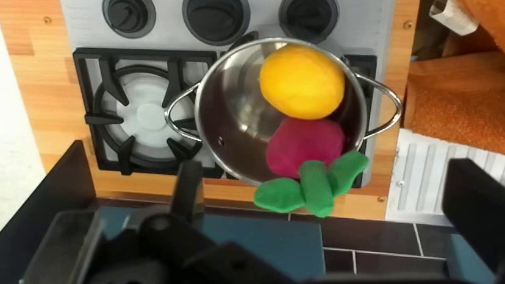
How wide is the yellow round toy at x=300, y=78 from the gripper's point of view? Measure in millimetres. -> 62 millimetres
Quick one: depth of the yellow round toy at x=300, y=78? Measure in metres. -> 0.310 metres
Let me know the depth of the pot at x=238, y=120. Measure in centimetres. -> 38.7 centimetres
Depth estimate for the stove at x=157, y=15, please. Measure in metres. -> 0.382 metres
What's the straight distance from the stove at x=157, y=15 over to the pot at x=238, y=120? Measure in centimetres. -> 11.3 centimetres
